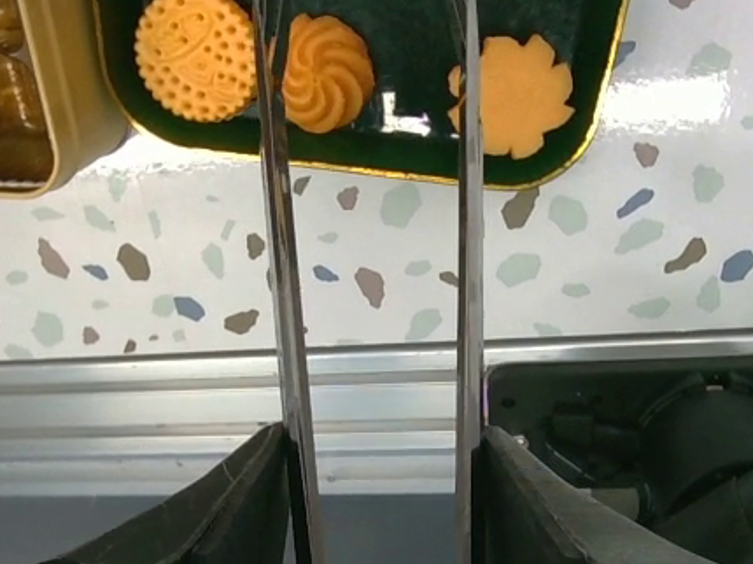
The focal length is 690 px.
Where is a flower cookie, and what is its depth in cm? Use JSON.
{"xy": [512, 95], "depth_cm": 24.5}
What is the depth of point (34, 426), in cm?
37.8
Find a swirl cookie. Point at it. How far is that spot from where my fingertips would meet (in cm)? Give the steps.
Where the fingertips would meet: at (384, 444), depth ≈ 14.9 cm
Swirl cookie: at (326, 74), depth ≈ 24.9 cm
Ahead = object depth − fingertip depth = 24.9 − 14.9 = 10.0 cm
Right of the fingertips ≈ -2.2 cm
Down from the fingertips ≈ -12.2 cm
Total distance = √(ahead² + right² + down²) = √(10.0² + (-2.2)² + (-12.2)²) = 15.9 cm
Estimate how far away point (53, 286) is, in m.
0.33
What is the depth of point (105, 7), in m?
0.24
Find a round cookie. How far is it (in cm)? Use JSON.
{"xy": [193, 53], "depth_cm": 25.2}
